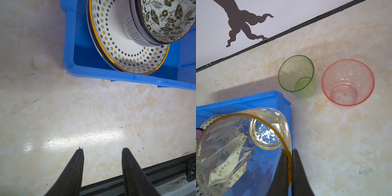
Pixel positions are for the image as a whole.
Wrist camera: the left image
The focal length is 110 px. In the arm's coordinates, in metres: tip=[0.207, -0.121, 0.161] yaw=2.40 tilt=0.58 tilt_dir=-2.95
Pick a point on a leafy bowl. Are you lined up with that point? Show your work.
Leafy bowl: pixel (168, 18)
Going straight down, the gripper lands at: (73, 118)
Error right in the picture ≈ 0.165 m
Error up in the picture ≈ 0.184 m
Picture right, in the arm's axes = (cos(yaw), sin(yaw)) = (cos(2.40), sin(2.40)) = (-0.737, 0.675)
Picture up, in the arm's axes = (-sin(yaw), cos(yaw)) = (-0.675, -0.737)
Move = error right * picture right + error up * picture up = 0.165 * (-0.737, 0.675) + 0.184 * (-0.675, -0.737) = (-0.246, -0.024) m
New position = tip + move = (0.207, -0.121) + (-0.246, -0.024) = (-0.039, -0.145) m
Length of the move = sqrt((-0.246)^2 + (-0.024)^2) = 0.247 m
Lined up (within 0.02 m)? 0.247 >= 0.02, so no
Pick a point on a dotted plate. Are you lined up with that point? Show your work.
Dotted plate: pixel (112, 47)
Going straight down, the gripper lands at: (73, 118)
Error right in the picture ≈ 0.072 m
Error up in the picture ≈ 0.138 m
Picture right, in the arm's axes = (cos(yaw), sin(yaw)) = (cos(2.40), sin(2.40)) = (-0.737, 0.675)
Picture up, in the arm's axes = (-sin(yaw), cos(yaw)) = (-0.675, -0.737)
Move = error right * picture right + error up * picture up = 0.072 * (-0.737, 0.675) + 0.138 * (-0.675, -0.737) = (-0.146, -0.053) m
New position = tip + move = (0.207, -0.121) + (-0.146, -0.053) = (0.061, -0.174) m
Length of the move = sqrt((-0.146)^2 + (-0.053)^2) = 0.155 m
Lined up (within 0.02 m)? 0.155 >= 0.02, so no
